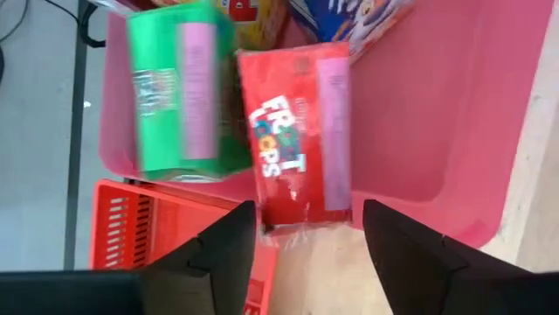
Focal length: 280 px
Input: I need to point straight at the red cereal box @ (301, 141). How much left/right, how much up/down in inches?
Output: 0.1 left, 1.1 up
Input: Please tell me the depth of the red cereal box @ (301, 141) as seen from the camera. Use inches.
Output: 3.8
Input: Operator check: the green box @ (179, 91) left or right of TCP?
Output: left
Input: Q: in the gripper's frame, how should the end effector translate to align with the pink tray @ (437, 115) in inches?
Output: 3.9 right, 0.7 up
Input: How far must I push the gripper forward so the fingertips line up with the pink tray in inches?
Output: 3.9
